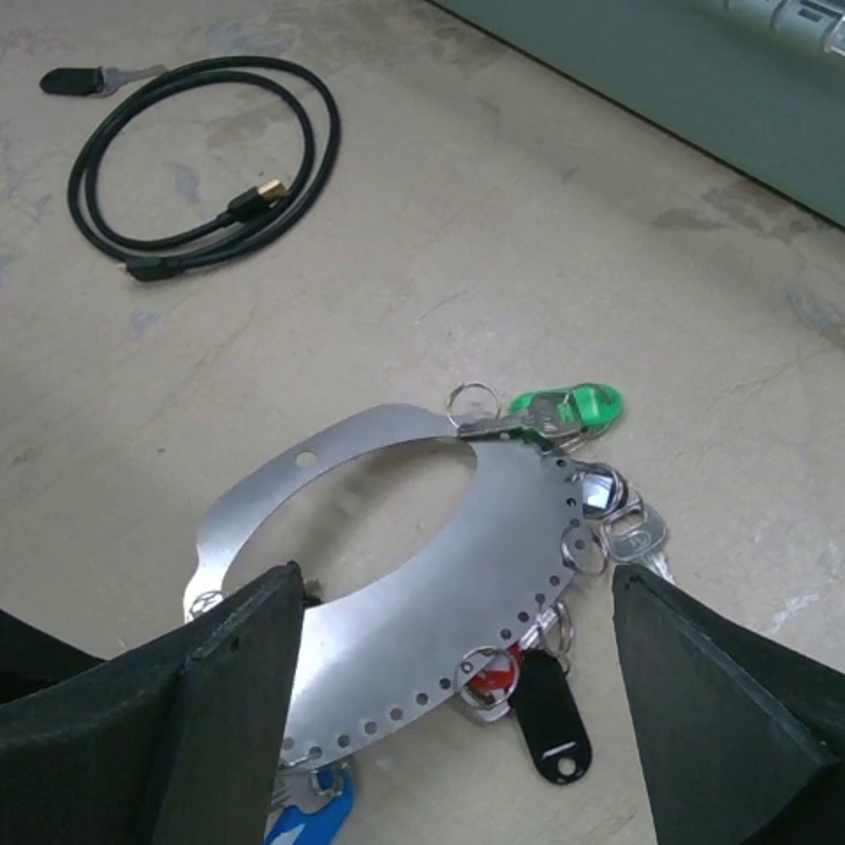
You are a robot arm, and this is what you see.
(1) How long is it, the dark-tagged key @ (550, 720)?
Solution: 0.048 m end to end.
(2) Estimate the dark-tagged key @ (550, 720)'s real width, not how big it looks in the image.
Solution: I'd put it at 0.021 m.
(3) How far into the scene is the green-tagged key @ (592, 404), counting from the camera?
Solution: About 0.330 m.
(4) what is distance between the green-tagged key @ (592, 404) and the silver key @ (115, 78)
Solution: Somewhere around 0.386 m.
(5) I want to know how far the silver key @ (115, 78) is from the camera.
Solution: That's 0.486 m.
